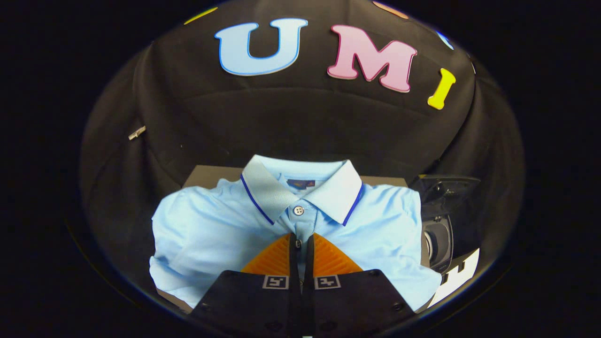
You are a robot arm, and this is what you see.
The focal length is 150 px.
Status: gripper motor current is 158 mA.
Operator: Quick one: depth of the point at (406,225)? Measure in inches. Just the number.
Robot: 6.4
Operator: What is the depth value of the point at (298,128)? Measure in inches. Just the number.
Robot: 24.3
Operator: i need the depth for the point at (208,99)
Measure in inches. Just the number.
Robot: 18.1
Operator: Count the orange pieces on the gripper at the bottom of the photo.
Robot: There are two orange pieces.
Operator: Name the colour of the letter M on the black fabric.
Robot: The letter M is pink.
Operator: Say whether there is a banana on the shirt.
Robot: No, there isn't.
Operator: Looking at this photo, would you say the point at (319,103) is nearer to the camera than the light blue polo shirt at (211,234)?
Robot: no
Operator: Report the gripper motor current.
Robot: 158 mA.
